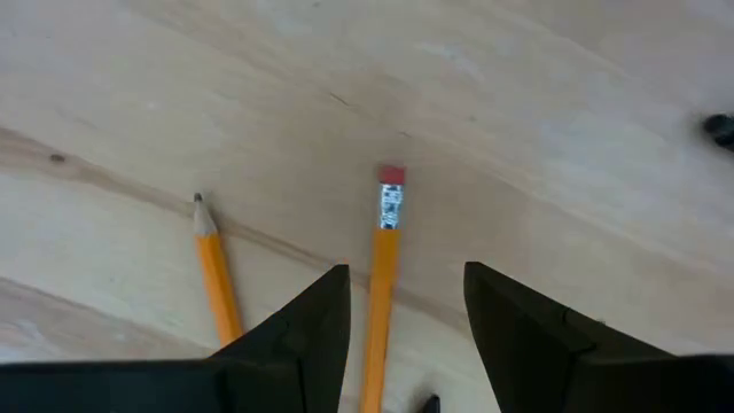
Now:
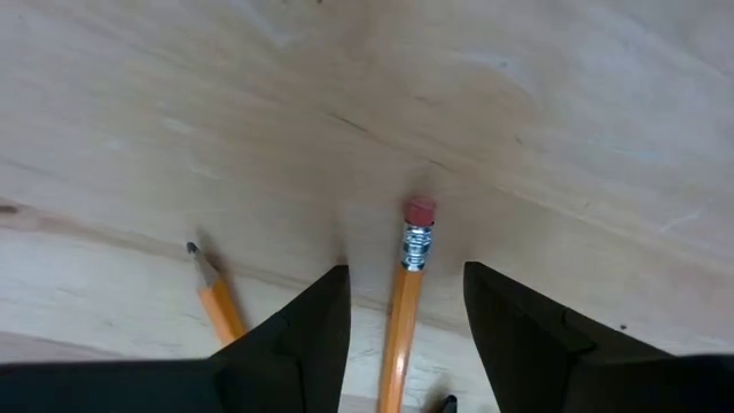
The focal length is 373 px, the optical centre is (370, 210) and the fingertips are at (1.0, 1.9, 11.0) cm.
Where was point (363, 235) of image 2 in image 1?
[344, 199]
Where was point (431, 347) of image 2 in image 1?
[410, 333]
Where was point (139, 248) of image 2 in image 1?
[155, 202]
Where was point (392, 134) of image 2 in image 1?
[370, 107]
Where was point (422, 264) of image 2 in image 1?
[395, 223]
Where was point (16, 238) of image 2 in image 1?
[56, 185]
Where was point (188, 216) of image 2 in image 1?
[200, 173]
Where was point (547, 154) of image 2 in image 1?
[497, 132]
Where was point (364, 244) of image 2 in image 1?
[344, 208]
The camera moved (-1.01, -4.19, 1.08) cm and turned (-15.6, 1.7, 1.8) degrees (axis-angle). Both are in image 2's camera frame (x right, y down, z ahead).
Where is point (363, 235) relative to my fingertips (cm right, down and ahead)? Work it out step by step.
In image 1: (344, 199)
Lens distortion: small
Corrected for the turn = (344, 199) rotated by (15.6, -1.7, -1.8) degrees = (329, 95)
Disparity in y = 95 − 235 = -140 px
Pixels from centre = 95 − 210 = -115 px
Depth = (focal length × move down − pixels from centre × move ahead) ÷ disparity = (373 × (-4.19) − (-115) × 1.08) ÷ (-140) = (-1562.87 − (-124.2)) ÷ (-140) = -1438.67 ÷ (-140) = 10.3 cm
Right of the camera = (x − centre x) × depth ÷ focal length = (363 − 370) × 10.3 ÷ 373 = -0.2 cm
Down from the camera = (y − centre y) × depth ÷ focal length = (235 − 210) × 10.3 ÷ 373 = 0.7 cm
Offset = (right, down, depth) − fingertips = (-0.2, 0.7, 10.3) − (1.0, 1.9, 11.0) = (-1.2, -1.2, -0.7) cm
Between the fingers? maybe
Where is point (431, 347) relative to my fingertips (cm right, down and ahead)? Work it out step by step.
In image 1: (410, 333)
Lens distortion: small
Corrected for the turn = (410, 333) rotated by (15.6, -1.7, -1.8) degrees = (399, 226)
Disparity in y = 226 − 347 = -121 px
Pixels from centre = 226 − 210 = 16 px
Depth = (focal length × move down − pixels from centre × move ahead) ÷ disparity = (373 × (-4.19) − 16 × 1.08) ÷ (-121) = (-1562.87 − 17.28) ÷ (-121) = -1580.15 ÷ (-121) = 13.1 cm
Right of the camera = (x − centre x) × depth ÷ focal length = (431 − 370) × 13.1 ÷ 373 = 2.1 cm
Down from the camera = (y − centre y) × depth ÷ focal length = (347 − 210) × 13.1 ÷ 373 = 4.8 cm
Offset = (right, down, depth) − fingertips = (2.1, 4.8, 13.1) − (1.0, 1.9, 11.0) = (1.1, 2.9, 2.1) cm
Between the fingers? no
